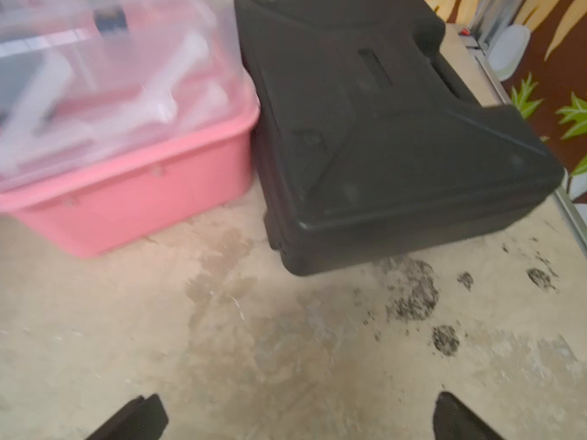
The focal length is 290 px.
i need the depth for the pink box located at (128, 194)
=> about 17.0 cm
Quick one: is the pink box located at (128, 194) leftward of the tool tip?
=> yes
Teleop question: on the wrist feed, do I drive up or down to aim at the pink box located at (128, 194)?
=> up
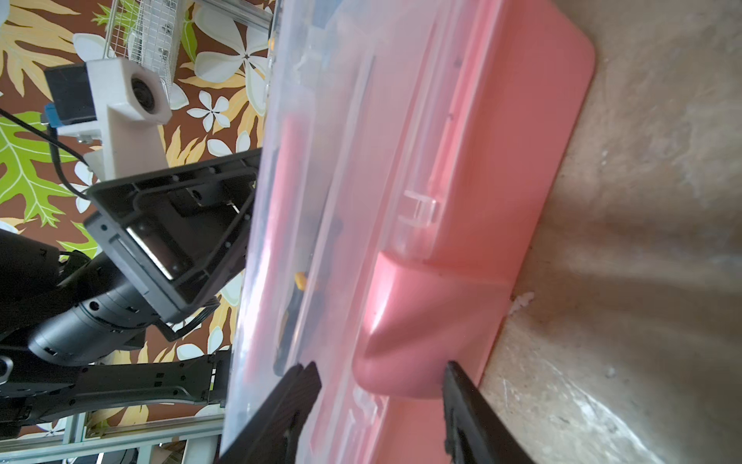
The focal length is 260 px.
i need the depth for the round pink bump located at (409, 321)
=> about 9.5 cm
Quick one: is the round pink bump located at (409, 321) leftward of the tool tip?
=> no
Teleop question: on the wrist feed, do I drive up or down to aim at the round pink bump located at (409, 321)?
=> up
